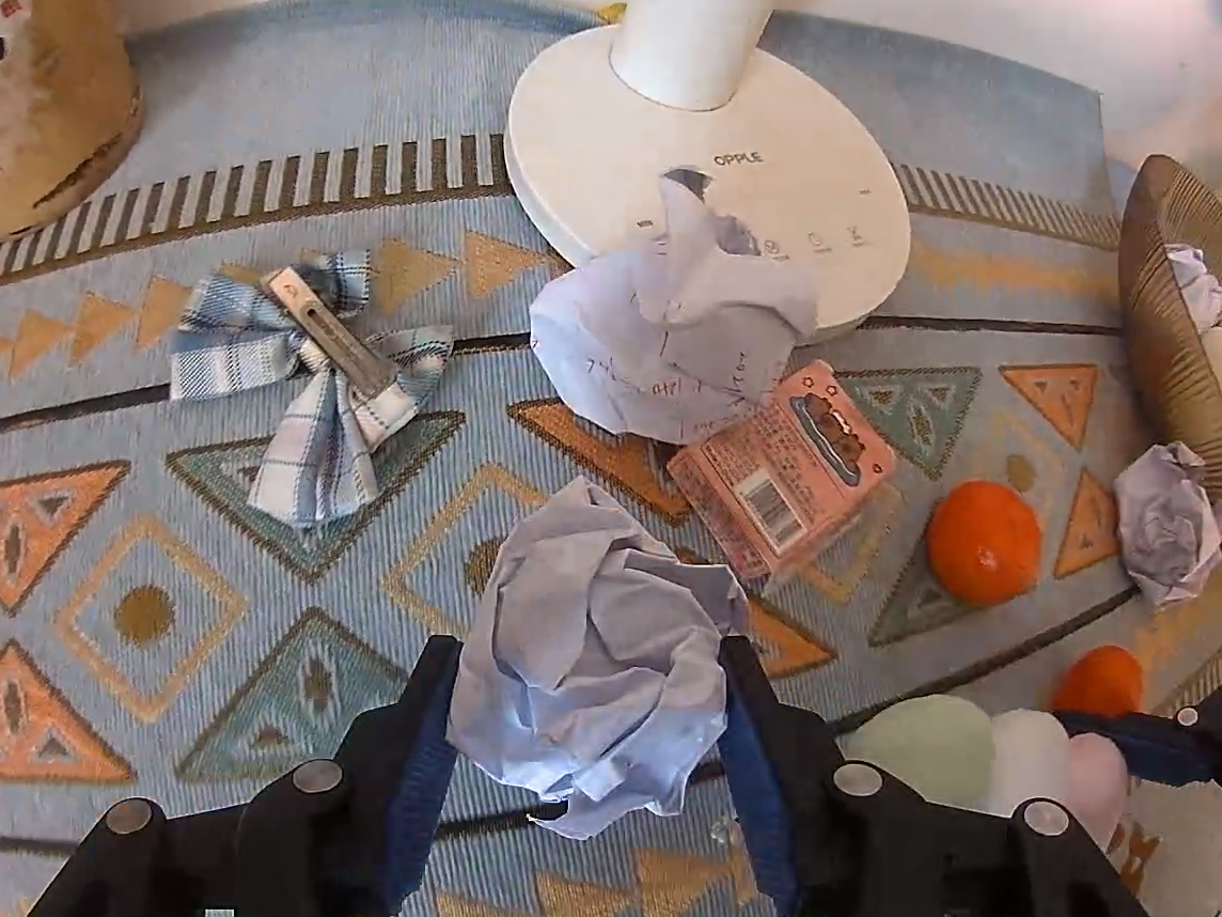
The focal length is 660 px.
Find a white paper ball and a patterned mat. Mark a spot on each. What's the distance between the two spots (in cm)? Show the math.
White paper ball: pixel (675, 339), depth ~ 14.1 cm
Patterned mat: pixel (59, 584), depth ~ 13.9 cm
Gap across the image ~ 17.7 cm
Depth gap = 14.1 - 13.9 = 0.2 cm
Distance = sqrt(gap across the image**2 + depth gap**2) = sqrt(17.7**2 + 0.2**2) = 17.7 cm
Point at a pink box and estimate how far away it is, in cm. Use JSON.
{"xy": [777, 465], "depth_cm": 16.9}
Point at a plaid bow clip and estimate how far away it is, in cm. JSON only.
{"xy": [316, 377], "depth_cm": 15.9}
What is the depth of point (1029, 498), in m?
0.212
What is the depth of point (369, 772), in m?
0.075
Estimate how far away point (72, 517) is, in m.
0.145
